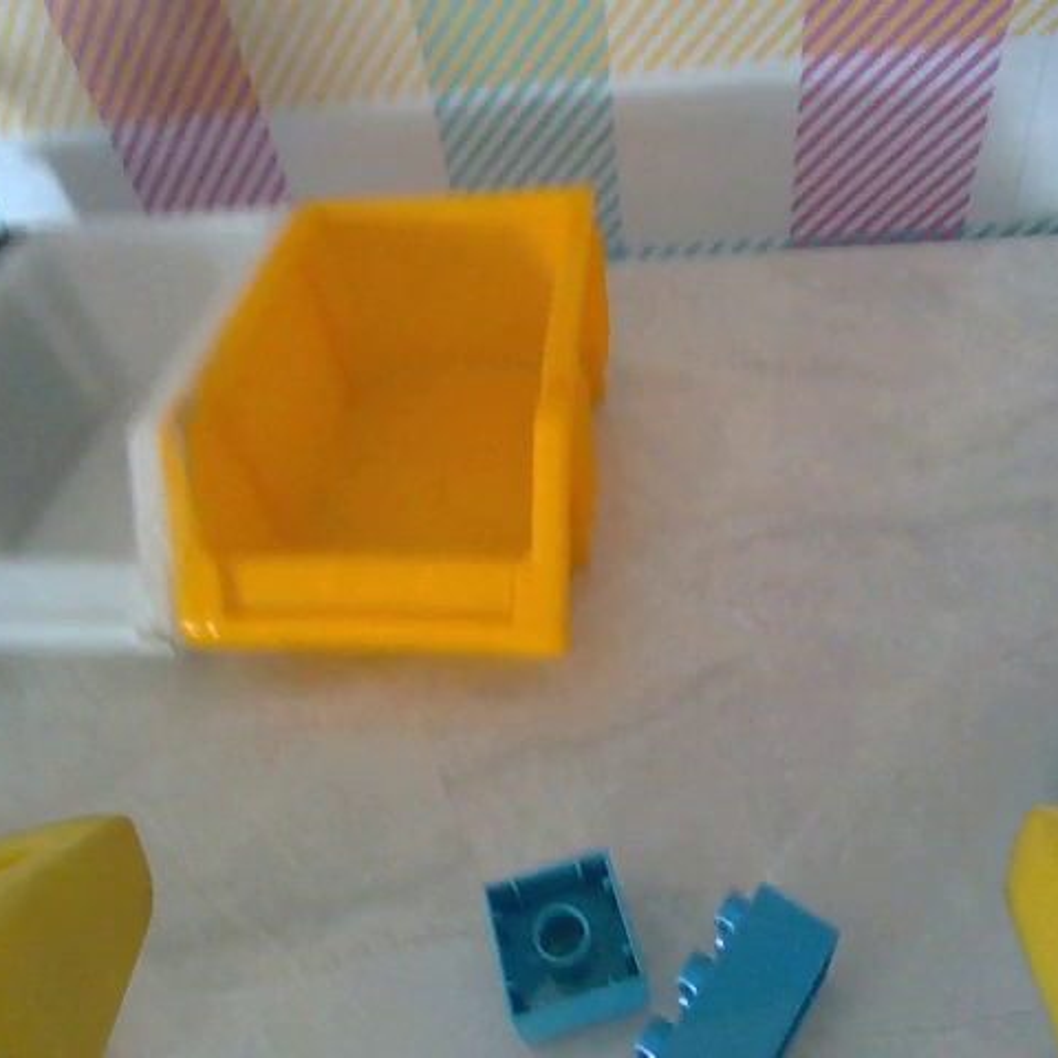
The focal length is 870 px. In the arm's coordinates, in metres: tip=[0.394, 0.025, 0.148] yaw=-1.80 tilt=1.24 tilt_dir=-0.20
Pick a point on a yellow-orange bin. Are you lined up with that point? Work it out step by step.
Yellow-orange bin: pixel (397, 430)
Going straight down, the gripper lands: below the image
Offset right in the image ≈ -0.085 m
Offset up in the image ≈ 0.245 m
Image right, in the arm's axes = (cos(yaw), sin(yaw)) = (cos(-1.80), sin(-1.80)) = (-0.227, -0.974)
Image up, in the arm's axes = (-sin(yaw), cos(yaw)) = (0.974, -0.227)
Move = offset right * image right + offset up * image up = -0.085 * (-0.227, -0.974) + 0.245 * (0.974, -0.227) = (0.258, 0.027) m
Target = tip + move = (0.394, 0.025) + (0.258, 0.027) = (0.652, 0.052) m
Distance to move = sqrt(0.258^2 + 0.027^2) = 0.259 m
Lined up (within 0.02 m)? 0.259 >= 0.02, so no
